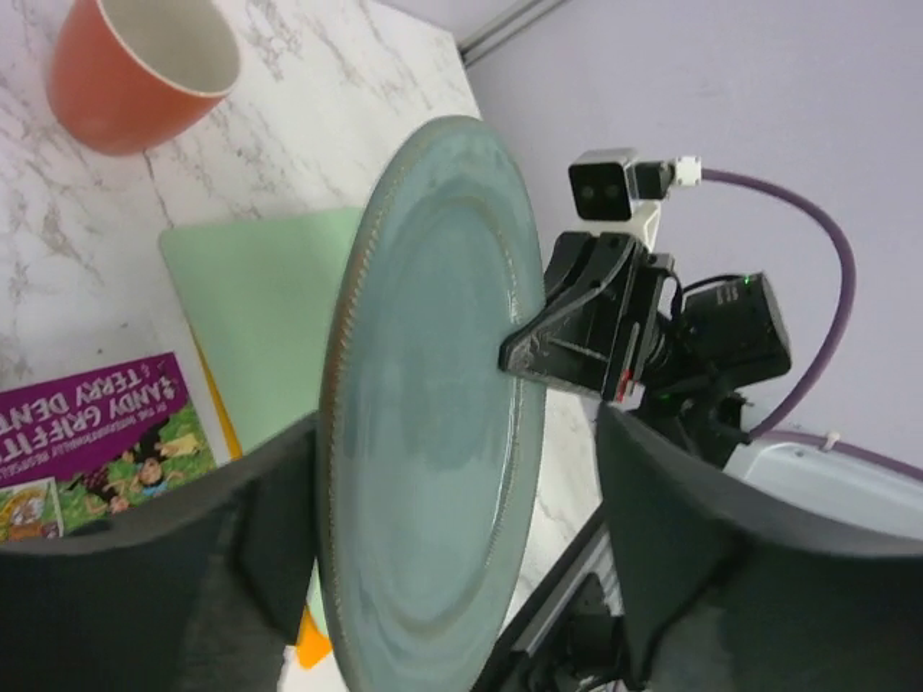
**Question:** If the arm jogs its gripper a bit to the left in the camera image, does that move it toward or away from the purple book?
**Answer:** toward

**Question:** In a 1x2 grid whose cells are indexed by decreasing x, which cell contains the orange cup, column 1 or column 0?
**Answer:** column 1

